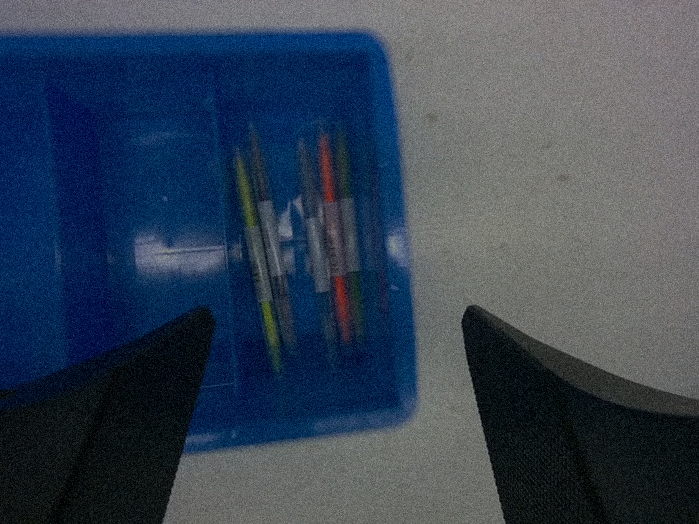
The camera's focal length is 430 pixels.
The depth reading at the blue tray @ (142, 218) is 27.0 centimeters.
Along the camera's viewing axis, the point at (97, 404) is 8.3 centimeters out.
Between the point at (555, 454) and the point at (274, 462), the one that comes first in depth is the point at (555, 454).
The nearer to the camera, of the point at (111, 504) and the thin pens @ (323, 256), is the point at (111, 504).
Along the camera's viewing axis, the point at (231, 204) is 25.5 centimeters out.
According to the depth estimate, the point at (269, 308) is 27.2 centimeters from the camera.
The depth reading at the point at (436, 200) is 30.1 centimeters.
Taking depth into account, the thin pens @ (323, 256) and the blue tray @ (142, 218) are 11.7 centimeters apart.
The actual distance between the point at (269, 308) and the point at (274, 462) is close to 10.5 centimeters.
